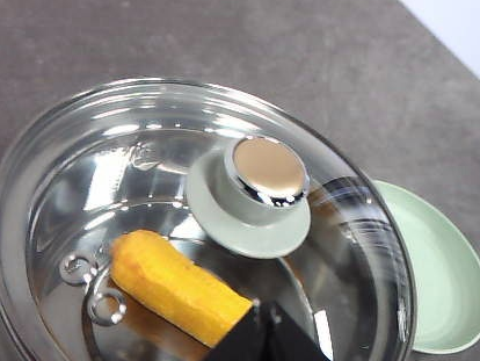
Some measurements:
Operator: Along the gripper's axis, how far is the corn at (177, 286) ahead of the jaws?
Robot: 17.8 cm
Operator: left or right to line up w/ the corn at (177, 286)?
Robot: left
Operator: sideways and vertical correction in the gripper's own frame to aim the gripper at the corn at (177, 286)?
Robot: 5.5 cm left, 8.6 cm down
